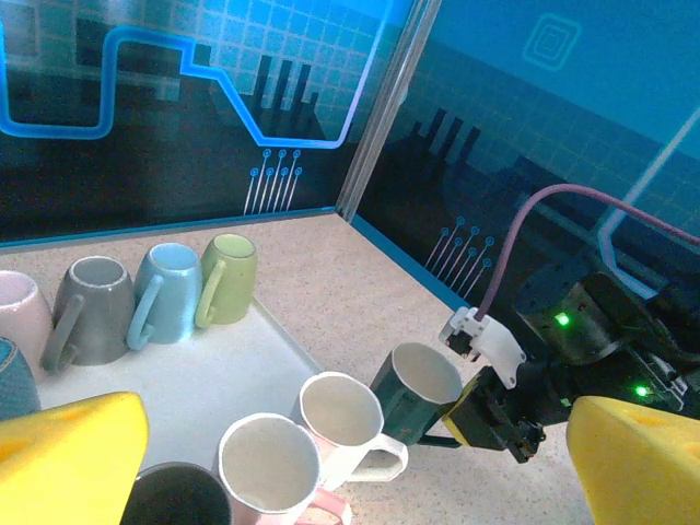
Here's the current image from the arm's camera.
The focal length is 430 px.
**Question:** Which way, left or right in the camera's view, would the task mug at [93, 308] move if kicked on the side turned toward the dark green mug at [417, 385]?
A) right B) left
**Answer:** B

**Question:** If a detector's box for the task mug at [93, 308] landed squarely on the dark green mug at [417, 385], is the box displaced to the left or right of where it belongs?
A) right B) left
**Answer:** A

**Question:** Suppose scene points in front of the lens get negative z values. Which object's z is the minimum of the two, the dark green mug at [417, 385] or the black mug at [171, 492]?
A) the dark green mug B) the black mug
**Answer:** A

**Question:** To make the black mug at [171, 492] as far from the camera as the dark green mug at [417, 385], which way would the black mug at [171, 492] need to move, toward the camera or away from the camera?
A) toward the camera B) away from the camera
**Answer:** B

